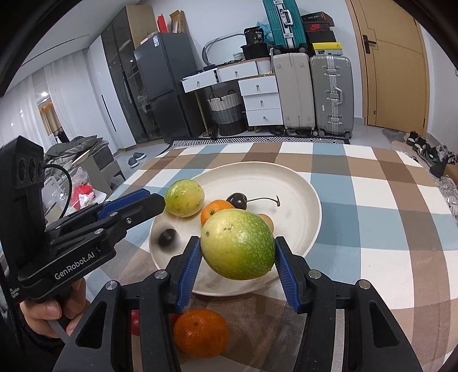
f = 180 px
Q: If depth is the z coordinate along the optical axis, pointing away from the lens, is the depth of the orange located at x=217, y=205 higher than that of the large green-yellow fruit located at x=237, y=243?
A: yes
Q: If the gripper traveled in a straight line from the camera to each object, which trip would be longer, the orange located at x=217, y=205 or the large green-yellow fruit located at x=237, y=243?
A: the orange
